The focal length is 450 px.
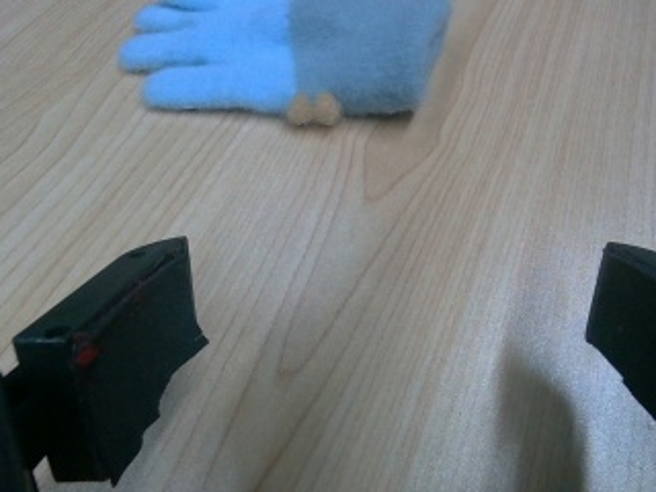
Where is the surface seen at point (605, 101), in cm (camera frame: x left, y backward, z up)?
(-9.9, -15.3, 5.2)

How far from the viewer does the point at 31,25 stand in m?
0.21

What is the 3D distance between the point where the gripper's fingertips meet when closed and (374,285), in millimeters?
10

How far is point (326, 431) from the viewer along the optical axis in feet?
0.34

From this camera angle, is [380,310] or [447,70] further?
[447,70]

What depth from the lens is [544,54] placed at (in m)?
0.17

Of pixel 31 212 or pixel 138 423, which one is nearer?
pixel 138 423

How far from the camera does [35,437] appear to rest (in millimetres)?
63

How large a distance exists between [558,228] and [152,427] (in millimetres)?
120

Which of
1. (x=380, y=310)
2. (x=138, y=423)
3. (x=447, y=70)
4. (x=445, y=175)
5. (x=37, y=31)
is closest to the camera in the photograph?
(x=138, y=423)

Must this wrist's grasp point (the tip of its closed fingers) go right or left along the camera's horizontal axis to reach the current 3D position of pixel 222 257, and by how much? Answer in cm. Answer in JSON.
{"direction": "left", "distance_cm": 4.6}

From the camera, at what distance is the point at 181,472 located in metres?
0.10

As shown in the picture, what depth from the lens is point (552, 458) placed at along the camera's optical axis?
0.10 m

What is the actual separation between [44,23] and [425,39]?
0.582ft

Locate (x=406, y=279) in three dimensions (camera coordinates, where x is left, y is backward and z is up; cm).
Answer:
(-2.2, -12.2, -0.9)

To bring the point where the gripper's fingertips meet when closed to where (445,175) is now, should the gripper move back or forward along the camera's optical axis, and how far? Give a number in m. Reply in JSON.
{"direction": "forward", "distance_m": 0.028}

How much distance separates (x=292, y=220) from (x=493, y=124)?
7.8 centimetres

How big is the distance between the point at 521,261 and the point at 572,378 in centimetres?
3.3

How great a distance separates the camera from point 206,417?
10.7 centimetres

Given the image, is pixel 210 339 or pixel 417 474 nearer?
pixel 417 474

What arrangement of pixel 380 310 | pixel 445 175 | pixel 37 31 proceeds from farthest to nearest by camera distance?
1. pixel 37 31
2. pixel 445 175
3. pixel 380 310

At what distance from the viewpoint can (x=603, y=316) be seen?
0.279ft

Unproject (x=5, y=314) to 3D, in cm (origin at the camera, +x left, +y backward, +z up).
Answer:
(8.9, -12.7, -1.9)

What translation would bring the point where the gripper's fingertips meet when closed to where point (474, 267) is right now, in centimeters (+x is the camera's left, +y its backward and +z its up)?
(-2.5, -0.9, 0.2)

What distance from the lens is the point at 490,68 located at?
0.17 metres

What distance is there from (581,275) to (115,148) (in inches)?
6.15

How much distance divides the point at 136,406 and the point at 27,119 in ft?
0.49
